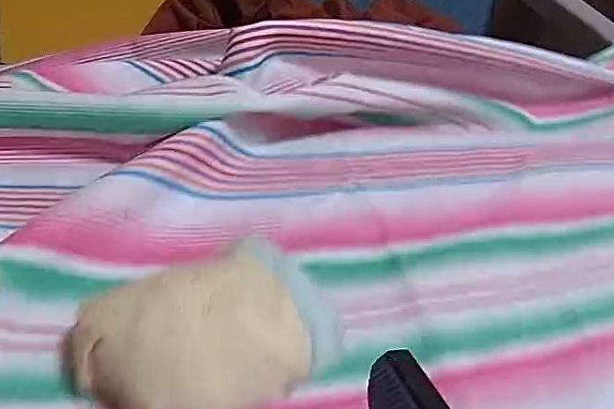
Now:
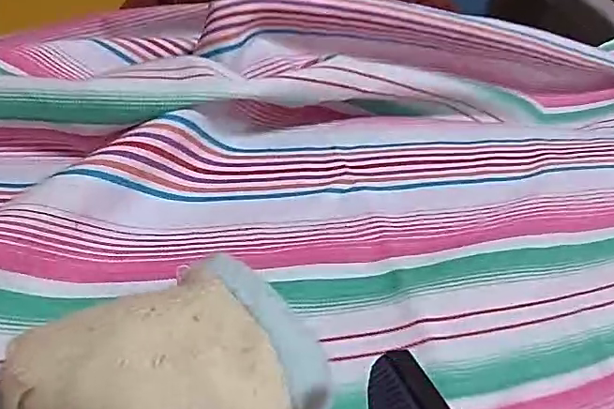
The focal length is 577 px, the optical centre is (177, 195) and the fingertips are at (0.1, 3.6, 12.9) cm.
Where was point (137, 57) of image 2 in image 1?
[166, 77]
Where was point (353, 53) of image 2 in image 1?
[359, 72]
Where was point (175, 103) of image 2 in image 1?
[203, 116]
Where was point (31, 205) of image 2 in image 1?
[83, 202]
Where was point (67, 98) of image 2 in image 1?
[106, 111]
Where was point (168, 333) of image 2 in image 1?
[212, 292]
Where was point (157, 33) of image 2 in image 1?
[182, 55]
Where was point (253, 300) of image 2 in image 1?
[278, 271]
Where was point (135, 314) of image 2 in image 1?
[183, 280]
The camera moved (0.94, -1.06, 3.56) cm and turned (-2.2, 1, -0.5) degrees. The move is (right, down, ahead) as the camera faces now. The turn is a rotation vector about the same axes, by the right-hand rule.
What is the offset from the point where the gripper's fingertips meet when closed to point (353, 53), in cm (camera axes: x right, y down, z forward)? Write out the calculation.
Match in image 1: (359, 72)
Lens distortion: too large to triangulate
Depth by eye ≈ 28.3 cm
Right of the camera ≈ 9.2 cm
Down from the camera ≈ -7.3 cm
From the fingertips = (right, down, depth) - fingertips = (9.2, -7.3, 28.3) - (0.1, 3.6, 12.9) = (9.1, -10.9, 15.4) cm
If I closed now, would that point be between the fingertips? no
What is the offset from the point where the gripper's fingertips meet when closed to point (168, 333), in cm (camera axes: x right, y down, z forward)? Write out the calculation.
Match in image 1: (212, 292)
Lens distortion: small
Without the rotation = (212, 292) rotated by (2.2, -1, 0.5) degrees = (201, 270)
Shift in y = 270 - 333 = -63 px
Pixels from centre = 270 - 195 = 75 px
Depth = (focal length · move down - pixels from centre · move ahead) / shift = (577 · (-1.06) - 75 · 3.56) / (-63) = (-611.62 - 267) / (-63) = -878.62 / (-63) = 13.9 cm
Right of the camera = (x - centre x) · depth / focal length = (168 - 177) · 13.9 / 577 = -0.2 cm
Down from the camera = (y - centre y) · depth / focal length = (333 - 195) · 13.9 / 577 = 3.3 cm
From the fingertips = (right, down, depth) - fingertips = (-0.2, 3.3, 13.9) - (0.1, 3.6, 12.9) = (-0.3, -0.3, 1.0) cm
If I closed now, would that point be between the fingertips? maybe
